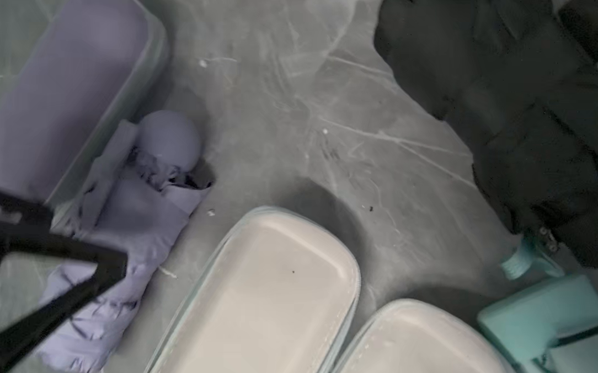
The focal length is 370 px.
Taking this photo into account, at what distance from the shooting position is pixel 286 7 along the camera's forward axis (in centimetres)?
26.6

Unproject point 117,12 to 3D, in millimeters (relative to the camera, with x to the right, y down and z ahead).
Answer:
(-122, -107, 255)

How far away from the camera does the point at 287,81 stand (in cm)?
25.6

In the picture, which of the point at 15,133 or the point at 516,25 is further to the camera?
the point at 15,133

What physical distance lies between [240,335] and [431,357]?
116 millimetres

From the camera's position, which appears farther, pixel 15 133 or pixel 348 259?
pixel 15 133

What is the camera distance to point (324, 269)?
0.225 meters

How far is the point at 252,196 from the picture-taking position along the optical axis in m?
0.249

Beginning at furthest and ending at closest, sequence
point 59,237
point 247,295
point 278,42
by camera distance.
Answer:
point 278,42 → point 247,295 → point 59,237

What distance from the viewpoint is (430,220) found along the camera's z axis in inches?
8.53

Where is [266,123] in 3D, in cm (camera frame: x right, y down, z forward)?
(-2.2, -3.9, 25.5)

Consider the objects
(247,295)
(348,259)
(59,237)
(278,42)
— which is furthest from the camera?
(278,42)

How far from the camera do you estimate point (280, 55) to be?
0.857ft

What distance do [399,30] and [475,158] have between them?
71 millimetres

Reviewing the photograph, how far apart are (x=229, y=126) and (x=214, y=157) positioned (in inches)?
0.89

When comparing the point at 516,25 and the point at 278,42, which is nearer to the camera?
the point at 516,25

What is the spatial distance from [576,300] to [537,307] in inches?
0.65

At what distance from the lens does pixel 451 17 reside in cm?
18.1

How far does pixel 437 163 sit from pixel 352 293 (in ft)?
0.283

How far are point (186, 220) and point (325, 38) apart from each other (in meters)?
0.145

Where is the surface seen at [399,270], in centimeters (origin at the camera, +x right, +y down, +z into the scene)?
(5.9, 4.7, 21.6)

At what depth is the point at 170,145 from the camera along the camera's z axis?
0.231 meters

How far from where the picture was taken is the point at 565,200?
0.161 m
